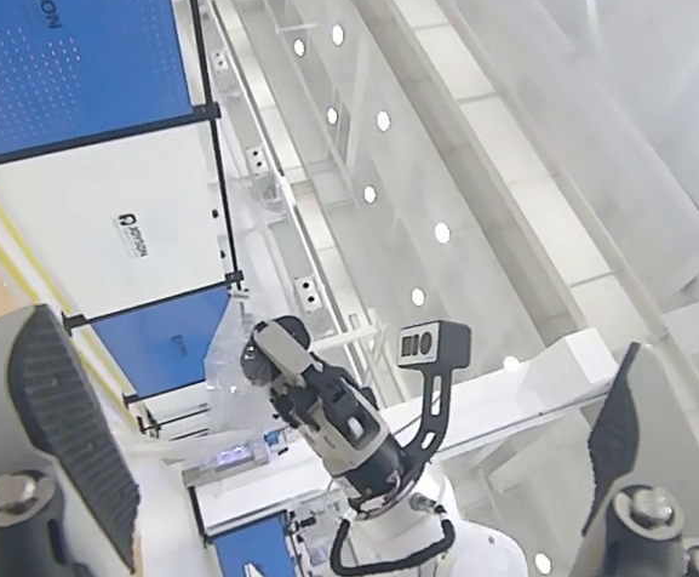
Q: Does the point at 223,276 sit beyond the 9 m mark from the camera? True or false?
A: False
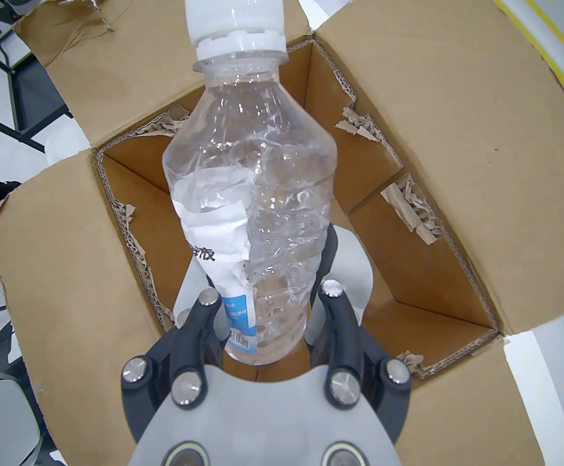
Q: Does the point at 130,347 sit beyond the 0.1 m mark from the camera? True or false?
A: True
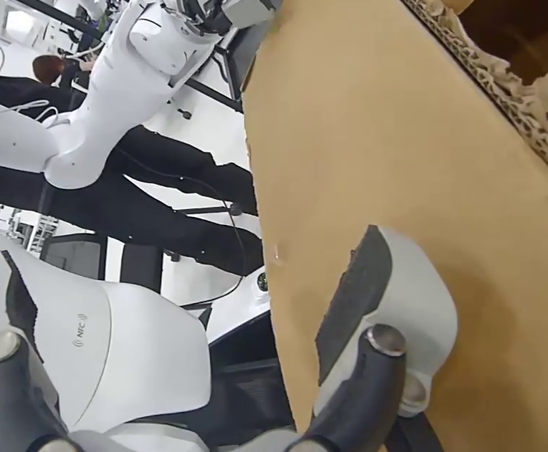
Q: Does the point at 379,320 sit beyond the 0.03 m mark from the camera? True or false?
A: True
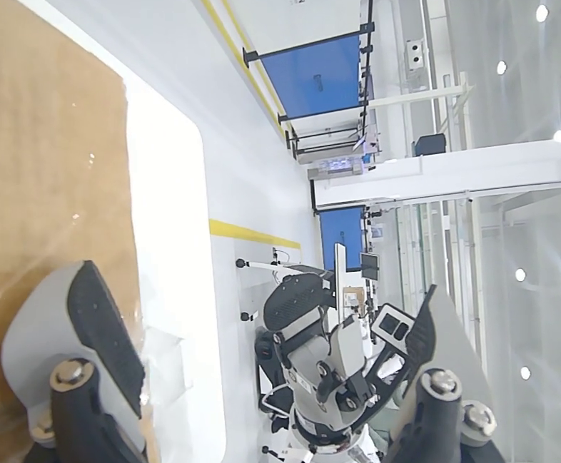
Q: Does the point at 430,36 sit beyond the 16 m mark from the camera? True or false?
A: False
